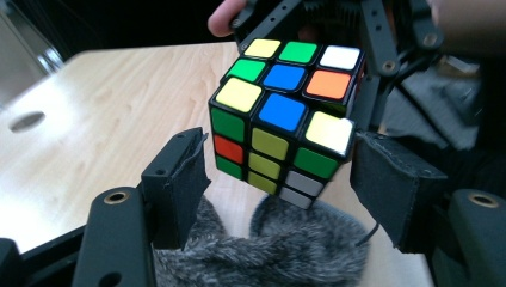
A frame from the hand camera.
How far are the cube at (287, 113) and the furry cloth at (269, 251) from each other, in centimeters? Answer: 8.6 centimeters
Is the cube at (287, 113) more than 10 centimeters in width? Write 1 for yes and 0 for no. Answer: 0
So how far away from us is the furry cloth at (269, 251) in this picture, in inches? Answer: 5.9 inches
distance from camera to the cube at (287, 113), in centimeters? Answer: 10.8 centimeters
